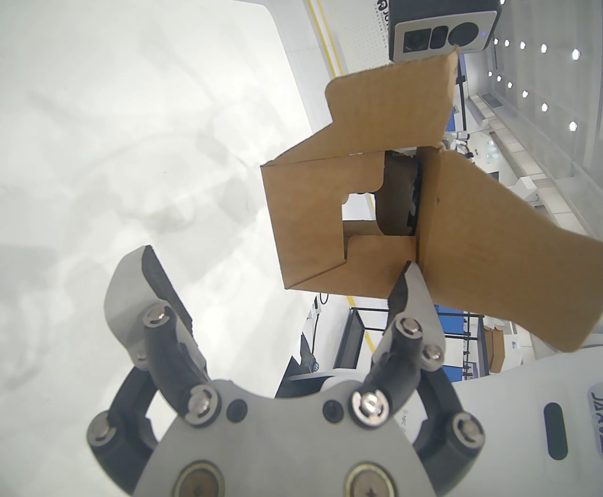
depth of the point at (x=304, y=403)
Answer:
5.8 centimetres
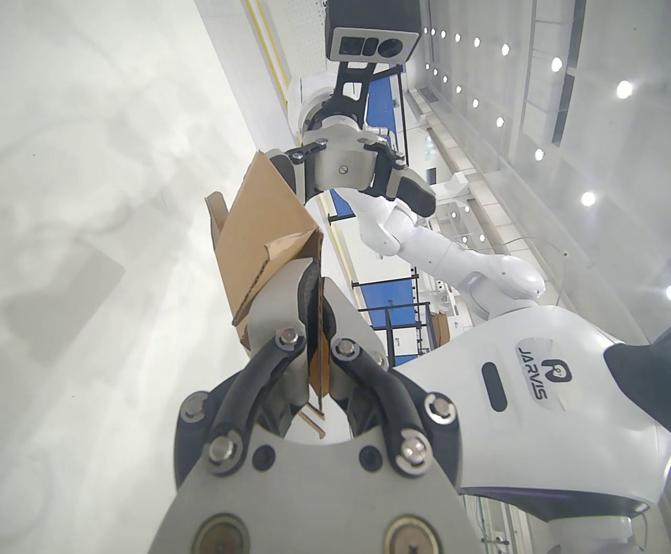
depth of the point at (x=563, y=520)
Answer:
26.6 centimetres
